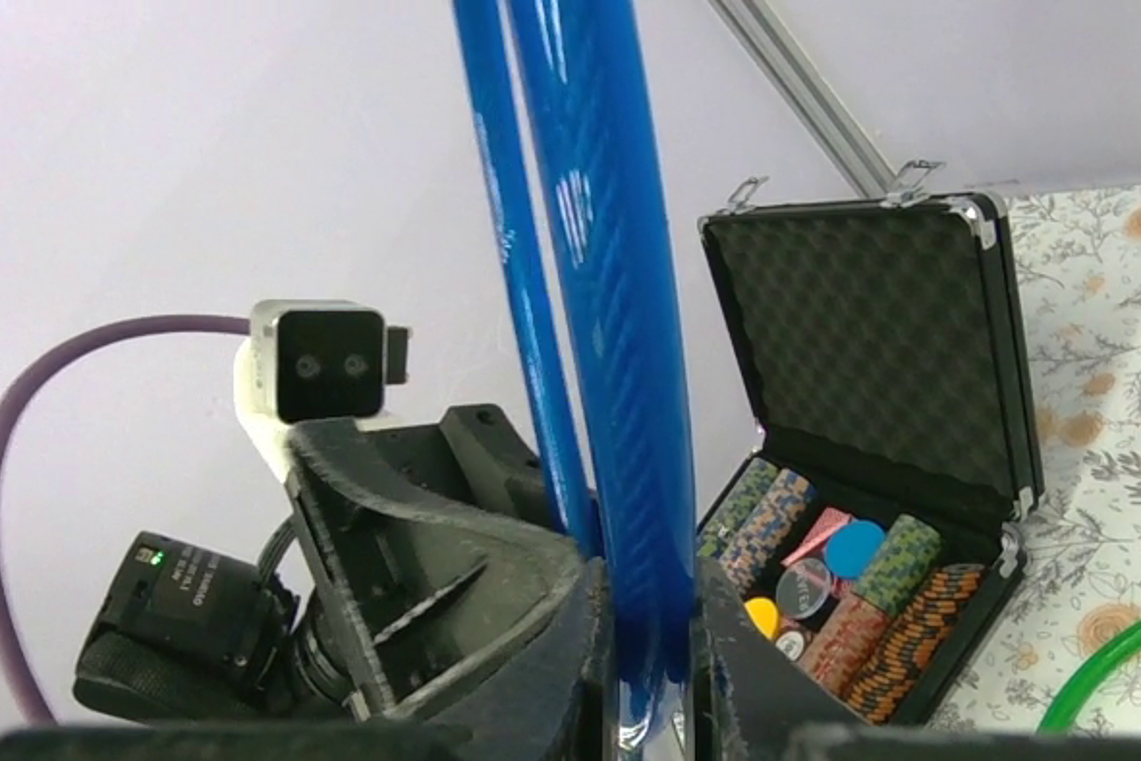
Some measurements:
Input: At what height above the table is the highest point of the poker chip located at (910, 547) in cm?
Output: It reaches 4.7 centimetres.
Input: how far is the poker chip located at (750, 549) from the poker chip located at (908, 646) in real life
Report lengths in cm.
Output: They're about 18.7 centimetres apart.
